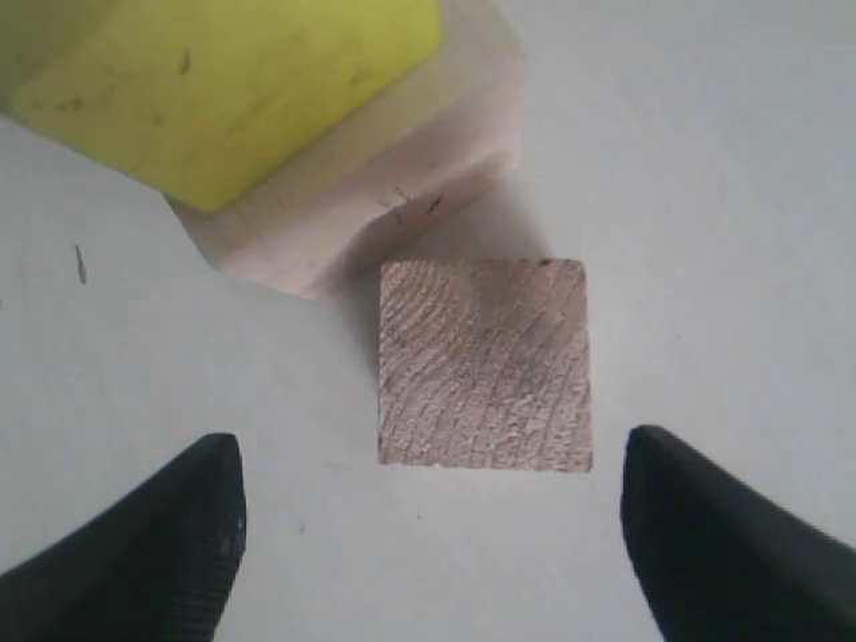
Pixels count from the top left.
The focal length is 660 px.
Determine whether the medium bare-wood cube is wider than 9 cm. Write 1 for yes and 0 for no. 0
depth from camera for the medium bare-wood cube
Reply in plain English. The medium bare-wood cube sits about 15.3 cm away.
